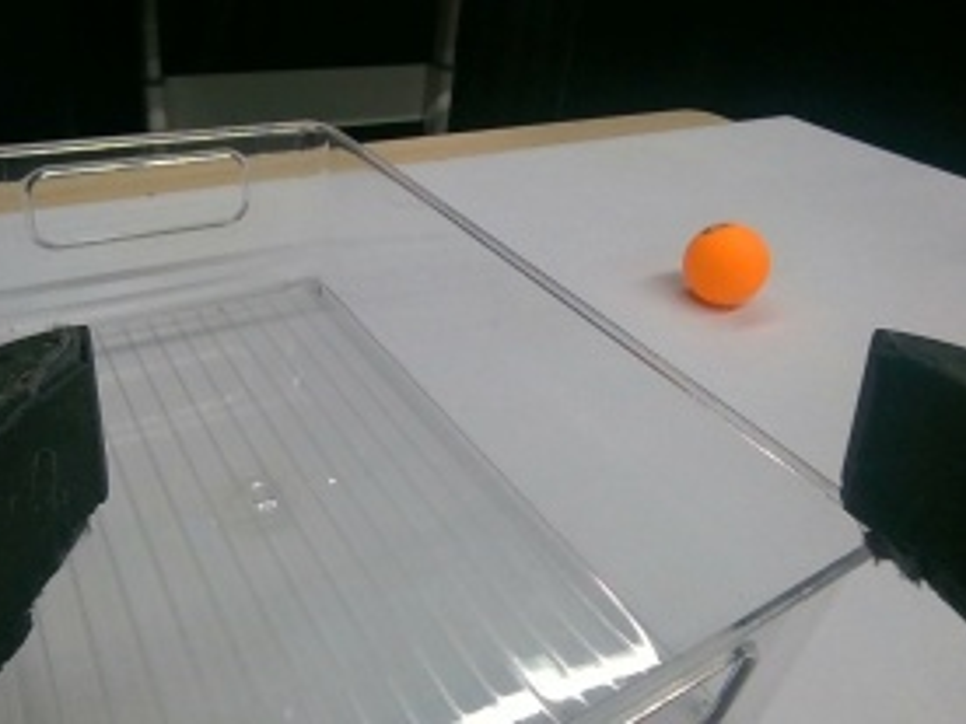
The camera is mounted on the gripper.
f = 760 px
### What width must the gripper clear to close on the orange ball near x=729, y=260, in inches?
around 1.5in

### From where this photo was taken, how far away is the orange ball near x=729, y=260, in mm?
around 368mm

